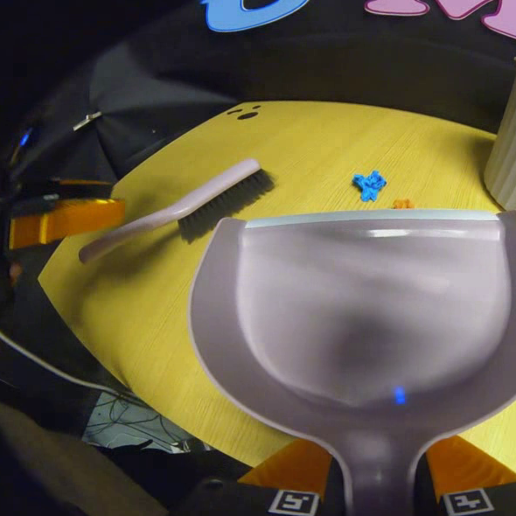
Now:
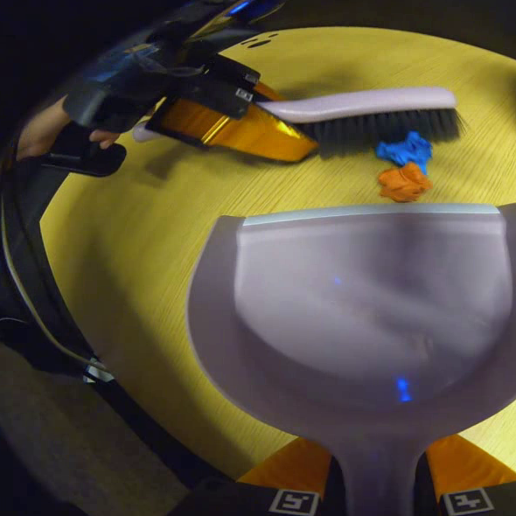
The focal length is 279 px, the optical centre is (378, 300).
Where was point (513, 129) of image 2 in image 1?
[476, 187]
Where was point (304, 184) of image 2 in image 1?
hidden
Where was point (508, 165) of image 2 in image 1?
hidden
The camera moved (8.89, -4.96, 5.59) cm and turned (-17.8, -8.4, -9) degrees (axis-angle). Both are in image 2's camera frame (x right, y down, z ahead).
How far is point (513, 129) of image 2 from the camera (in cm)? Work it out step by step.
Same point in image 1: (476, 187)
Lens distortion: too large to triangulate
Depth by eye ≈ 20.5 cm
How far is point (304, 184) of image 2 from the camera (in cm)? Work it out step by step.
Same point in image 1: hidden, so can't triangulate
Depth by eye ≈ 21.1 cm
